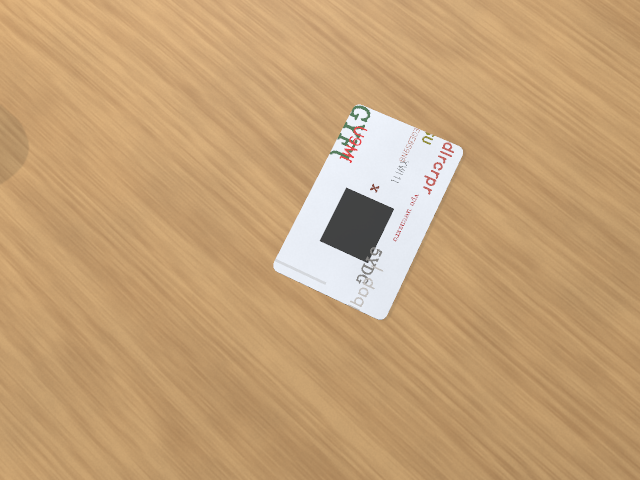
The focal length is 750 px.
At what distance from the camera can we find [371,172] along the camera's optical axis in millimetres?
335

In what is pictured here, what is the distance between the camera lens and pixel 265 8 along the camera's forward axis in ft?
1.182

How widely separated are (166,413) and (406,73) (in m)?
0.185

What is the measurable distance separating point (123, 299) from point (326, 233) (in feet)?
0.305

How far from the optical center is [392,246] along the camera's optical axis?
0.326 meters

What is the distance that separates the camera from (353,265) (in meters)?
0.325

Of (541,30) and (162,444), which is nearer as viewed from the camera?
(162,444)

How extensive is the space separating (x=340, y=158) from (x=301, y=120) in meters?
0.026

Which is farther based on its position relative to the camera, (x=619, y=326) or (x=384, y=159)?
(x=384, y=159)

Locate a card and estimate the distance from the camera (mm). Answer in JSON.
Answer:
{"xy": [368, 211], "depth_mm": 331}

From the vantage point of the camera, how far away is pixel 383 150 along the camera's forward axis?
13.29 inches

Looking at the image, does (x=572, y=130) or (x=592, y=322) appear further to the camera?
(x=572, y=130)

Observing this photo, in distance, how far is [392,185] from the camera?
0.333m

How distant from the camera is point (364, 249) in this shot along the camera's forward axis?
1.071 feet

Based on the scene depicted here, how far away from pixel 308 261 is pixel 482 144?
0.308 ft

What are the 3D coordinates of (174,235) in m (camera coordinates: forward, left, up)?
(0.334, 0.065, 0.002)

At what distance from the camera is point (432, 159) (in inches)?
13.19

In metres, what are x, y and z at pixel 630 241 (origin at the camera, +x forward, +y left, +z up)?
(0.321, -0.132, -0.001)
